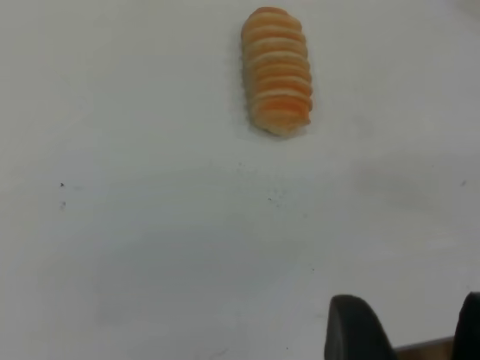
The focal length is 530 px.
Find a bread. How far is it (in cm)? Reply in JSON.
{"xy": [277, 77], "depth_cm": 49.8}
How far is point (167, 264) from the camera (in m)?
0.456
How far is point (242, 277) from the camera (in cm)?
45.1
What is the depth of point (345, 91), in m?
0.543
